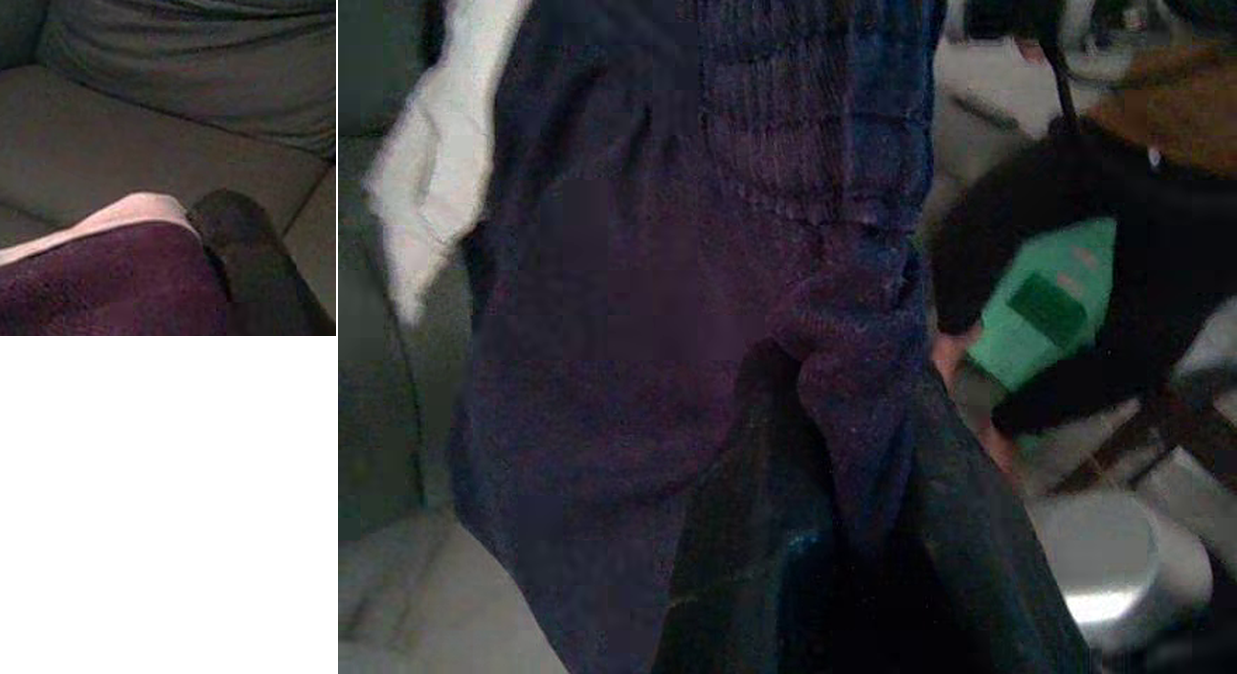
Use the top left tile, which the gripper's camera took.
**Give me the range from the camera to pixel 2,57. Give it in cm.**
84.8 cm

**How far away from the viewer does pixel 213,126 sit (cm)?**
76.2 cm

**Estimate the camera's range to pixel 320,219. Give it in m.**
0.651 m

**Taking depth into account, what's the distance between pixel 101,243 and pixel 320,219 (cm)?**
60.9 cm

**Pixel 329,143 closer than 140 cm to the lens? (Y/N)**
Y

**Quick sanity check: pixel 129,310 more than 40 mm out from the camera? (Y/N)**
Y

